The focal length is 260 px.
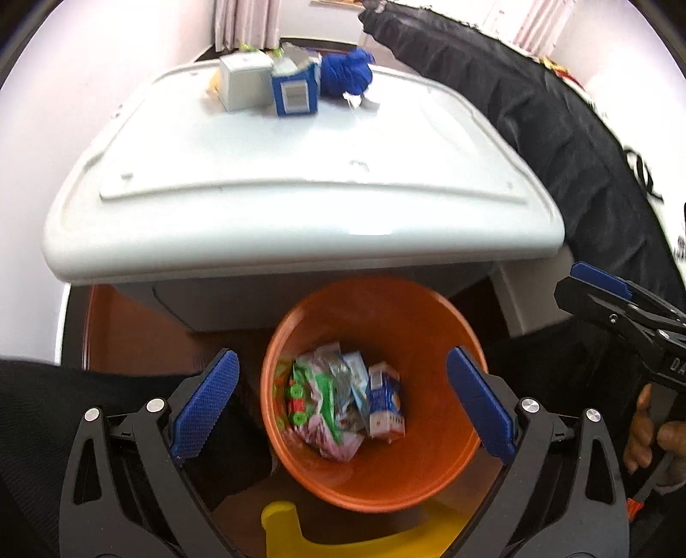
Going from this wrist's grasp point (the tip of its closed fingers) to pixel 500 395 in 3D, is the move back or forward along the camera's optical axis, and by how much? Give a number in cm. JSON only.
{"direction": "back", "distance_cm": 5.9}

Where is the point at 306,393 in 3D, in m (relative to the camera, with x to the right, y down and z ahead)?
(-0.058, 0.167, 0.358)

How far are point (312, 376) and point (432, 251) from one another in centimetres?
25.8

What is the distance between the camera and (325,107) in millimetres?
284

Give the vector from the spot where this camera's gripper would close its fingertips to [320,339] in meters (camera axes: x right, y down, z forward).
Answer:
(-0.037, 0.054, 0.251)

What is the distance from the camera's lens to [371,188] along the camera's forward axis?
219 millimetres

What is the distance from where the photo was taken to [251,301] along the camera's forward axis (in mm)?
327

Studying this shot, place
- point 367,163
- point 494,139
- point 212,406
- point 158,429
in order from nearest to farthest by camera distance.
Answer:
point 158,429, point 212,406, point 367,163, point 494,139

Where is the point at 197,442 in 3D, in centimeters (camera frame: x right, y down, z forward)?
(-4.9, 5.4, 6.4)

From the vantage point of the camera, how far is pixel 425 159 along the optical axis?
0.872ft

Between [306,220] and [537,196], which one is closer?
[306,220]

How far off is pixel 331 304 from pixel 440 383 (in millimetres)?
189

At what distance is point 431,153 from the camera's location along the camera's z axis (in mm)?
276

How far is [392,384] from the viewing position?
38.5cm

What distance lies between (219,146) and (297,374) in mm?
315

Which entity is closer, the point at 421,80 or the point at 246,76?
the point at 246,76

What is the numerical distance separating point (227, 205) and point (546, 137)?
1.696 feet

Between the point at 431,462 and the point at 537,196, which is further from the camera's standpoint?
the point at 537,196

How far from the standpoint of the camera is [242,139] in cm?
22.0

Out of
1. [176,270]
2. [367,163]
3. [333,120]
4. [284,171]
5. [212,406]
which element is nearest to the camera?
[212,406]

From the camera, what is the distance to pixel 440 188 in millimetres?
241

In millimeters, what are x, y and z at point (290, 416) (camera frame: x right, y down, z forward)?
(-79, 197, 336)

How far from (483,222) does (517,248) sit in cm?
5.6

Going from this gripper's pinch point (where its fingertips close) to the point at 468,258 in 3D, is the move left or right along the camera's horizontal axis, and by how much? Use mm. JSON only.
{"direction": "right", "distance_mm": 115}

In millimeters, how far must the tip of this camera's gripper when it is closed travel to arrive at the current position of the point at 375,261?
87

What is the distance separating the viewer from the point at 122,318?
16.70 inches

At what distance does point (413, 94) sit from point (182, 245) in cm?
45.4
